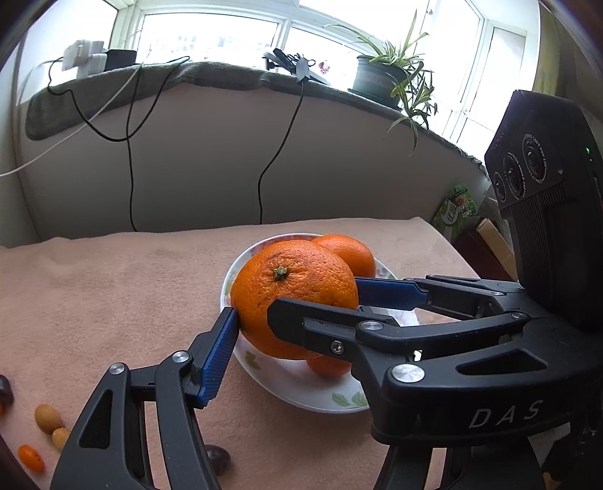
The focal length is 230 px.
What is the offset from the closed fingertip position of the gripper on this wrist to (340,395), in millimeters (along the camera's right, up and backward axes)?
(30, -64, -3)

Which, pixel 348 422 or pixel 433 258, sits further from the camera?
pixel 433 258

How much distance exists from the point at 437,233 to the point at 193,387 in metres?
0.484

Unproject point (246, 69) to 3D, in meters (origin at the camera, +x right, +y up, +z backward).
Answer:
(-0.075, 0.270, -0.261)

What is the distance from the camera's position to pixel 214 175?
0.348 metres

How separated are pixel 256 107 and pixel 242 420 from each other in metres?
0.382

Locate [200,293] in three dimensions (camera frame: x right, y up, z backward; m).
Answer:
(-0.087, -0.038, -0.193)

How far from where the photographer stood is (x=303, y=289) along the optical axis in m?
0.105

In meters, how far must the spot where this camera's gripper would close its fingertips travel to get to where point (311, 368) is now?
0.058

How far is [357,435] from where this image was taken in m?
0.127

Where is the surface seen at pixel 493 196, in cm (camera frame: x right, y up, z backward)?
(94.9, 26.3, -80.1)

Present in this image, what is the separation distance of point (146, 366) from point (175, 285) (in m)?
0.082

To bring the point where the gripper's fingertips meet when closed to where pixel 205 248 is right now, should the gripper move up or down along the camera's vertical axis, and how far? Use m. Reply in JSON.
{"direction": "up", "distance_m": 0.037}

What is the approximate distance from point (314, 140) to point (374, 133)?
14.3cm

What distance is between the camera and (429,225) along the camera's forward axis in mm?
429

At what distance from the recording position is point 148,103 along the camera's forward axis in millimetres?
226

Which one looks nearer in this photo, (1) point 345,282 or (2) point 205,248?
(1) point 345,282

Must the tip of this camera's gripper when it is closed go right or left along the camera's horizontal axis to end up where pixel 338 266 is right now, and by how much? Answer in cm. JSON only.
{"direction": "right", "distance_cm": 2.2}

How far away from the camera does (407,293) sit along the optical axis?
12.9 cm

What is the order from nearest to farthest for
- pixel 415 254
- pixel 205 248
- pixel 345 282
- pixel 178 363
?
pixel 178 363
pixel 345 282
pixel 205 248
pixel 415 254

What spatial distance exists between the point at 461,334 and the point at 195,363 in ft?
0.284

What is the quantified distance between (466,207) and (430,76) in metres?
0.468

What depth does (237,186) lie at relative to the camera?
378mm

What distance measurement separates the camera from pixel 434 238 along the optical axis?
0.390 metres

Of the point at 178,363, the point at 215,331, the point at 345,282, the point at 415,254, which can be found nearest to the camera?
the point at 178,363

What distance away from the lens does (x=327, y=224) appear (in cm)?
33.1

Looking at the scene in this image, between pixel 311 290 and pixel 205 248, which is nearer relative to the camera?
pixel 311 290
